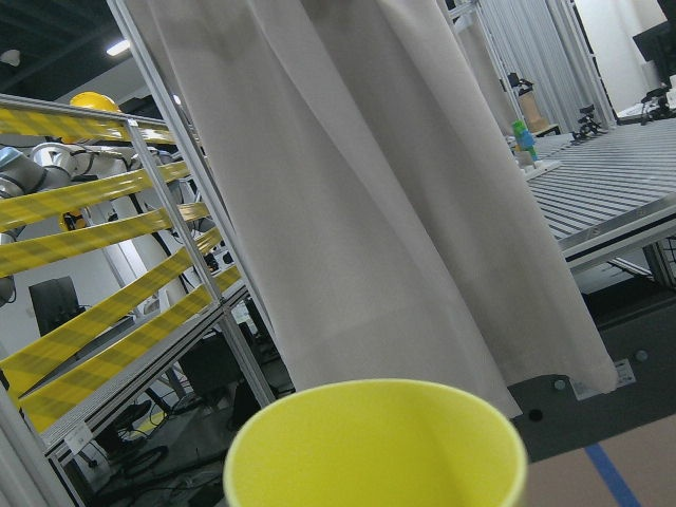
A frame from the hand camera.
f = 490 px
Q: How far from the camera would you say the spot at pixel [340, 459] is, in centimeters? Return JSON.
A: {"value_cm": 15.1}
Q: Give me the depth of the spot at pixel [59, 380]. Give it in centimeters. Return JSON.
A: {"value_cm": 123.0}
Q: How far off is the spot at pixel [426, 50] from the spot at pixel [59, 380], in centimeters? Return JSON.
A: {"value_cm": 115.0}
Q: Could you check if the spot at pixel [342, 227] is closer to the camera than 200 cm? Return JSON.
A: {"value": true}
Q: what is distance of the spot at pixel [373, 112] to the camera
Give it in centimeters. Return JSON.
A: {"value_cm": 85.1}
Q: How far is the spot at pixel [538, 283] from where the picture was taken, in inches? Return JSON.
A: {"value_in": 32.7}
